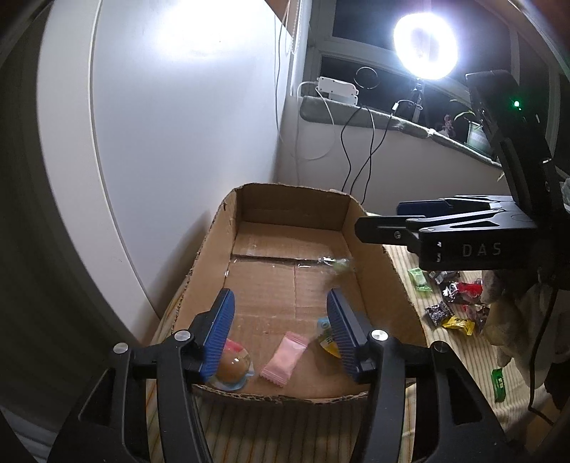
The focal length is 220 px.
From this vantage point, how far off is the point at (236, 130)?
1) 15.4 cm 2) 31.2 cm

2) 31.2 cm

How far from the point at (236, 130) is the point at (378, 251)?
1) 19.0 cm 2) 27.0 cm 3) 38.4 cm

2) 27.0 cm

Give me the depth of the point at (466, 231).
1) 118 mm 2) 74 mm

2) 74 mm

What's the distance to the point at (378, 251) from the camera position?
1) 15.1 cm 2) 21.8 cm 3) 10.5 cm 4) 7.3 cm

2) 21.8 cm

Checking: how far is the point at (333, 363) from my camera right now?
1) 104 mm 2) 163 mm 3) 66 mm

2) 163 mm

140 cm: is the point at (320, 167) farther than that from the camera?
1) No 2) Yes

1) No

